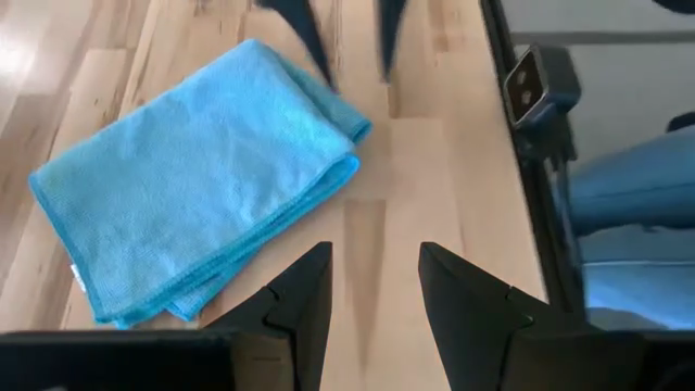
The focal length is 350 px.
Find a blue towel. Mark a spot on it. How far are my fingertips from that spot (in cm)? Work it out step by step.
Where the fingertips would meet: pixel (382, 260), depth ≈ 11.0 cm
Blue towel: pixel (169, 194), depth ≈ 23.9 cm
Forward = object depth - fingertip depth = 23.9 - 11.0 = 12.9 cm
Right of the fingertips ≈ -13.3 cm
Down from the fingertips ≈ -2.2 cm
Distance = √(forward² + right² + down²) = √(12.9² + (-13.3)² + (-2.2)²) = 18.7 cm
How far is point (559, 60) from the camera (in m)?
0.24
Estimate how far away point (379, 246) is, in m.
0.24
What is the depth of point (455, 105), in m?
0.29
